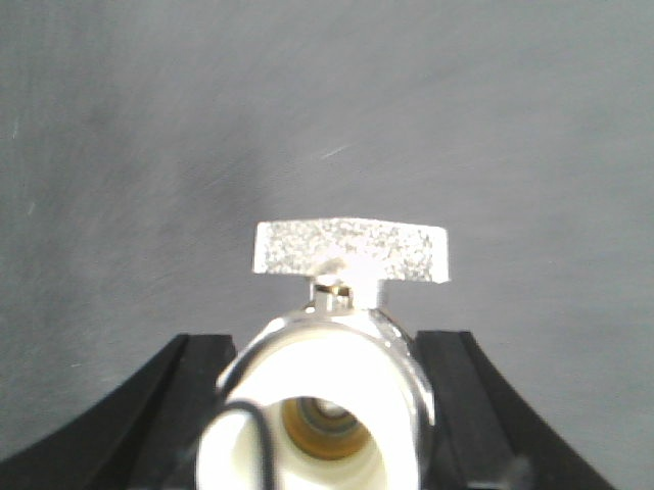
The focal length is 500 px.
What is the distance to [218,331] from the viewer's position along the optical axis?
0.273 meters

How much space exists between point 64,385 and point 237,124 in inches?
6.64

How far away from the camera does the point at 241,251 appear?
278 millimetres

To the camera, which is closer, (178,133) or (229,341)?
(229,341)

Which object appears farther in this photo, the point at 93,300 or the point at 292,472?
the point at 93,300

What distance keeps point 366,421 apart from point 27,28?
0.989 feet

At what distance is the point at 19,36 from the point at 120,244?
133mm

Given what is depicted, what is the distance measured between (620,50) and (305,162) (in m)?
0.202

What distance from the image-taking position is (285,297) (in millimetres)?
277

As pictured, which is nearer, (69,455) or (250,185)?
(69,455)

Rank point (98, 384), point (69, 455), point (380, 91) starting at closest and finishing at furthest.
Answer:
point (69, 455), point (98, 384), point (380, 91)

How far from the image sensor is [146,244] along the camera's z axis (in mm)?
277

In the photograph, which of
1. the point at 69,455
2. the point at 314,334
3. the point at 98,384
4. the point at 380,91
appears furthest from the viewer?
the point at 380,91

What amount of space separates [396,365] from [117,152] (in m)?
0.234

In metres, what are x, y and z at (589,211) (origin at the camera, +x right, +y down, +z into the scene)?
(0.156, -0.006, 0.291)

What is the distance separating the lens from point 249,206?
0.281 meters

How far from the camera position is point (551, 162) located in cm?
29.3

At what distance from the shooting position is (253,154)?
0.285 meters

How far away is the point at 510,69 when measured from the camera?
0.981ft

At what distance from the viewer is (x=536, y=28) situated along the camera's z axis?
30.3cm

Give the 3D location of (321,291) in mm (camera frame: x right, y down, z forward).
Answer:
(1, 17, 119)

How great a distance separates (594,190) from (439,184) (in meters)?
0.090

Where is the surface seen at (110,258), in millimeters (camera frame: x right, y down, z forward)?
(-112, 20, 275)
